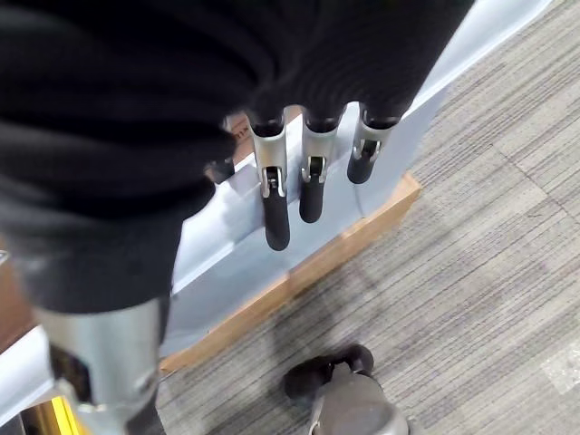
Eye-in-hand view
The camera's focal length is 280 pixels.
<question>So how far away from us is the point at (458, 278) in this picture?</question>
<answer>0.572 m</answer>
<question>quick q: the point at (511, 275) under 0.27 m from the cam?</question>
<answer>no</answer>
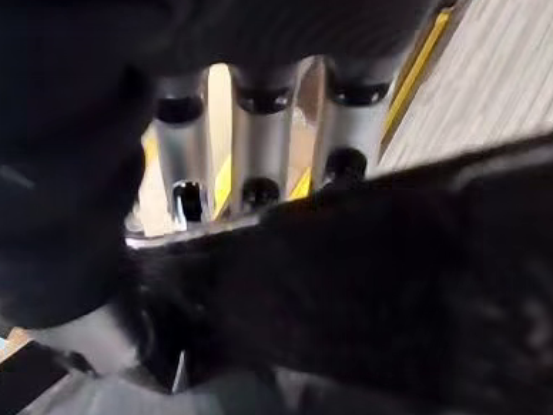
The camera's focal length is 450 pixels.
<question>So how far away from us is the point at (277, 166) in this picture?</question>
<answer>0.141 m</answer>
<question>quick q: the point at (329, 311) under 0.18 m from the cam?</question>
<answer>yes</answer>
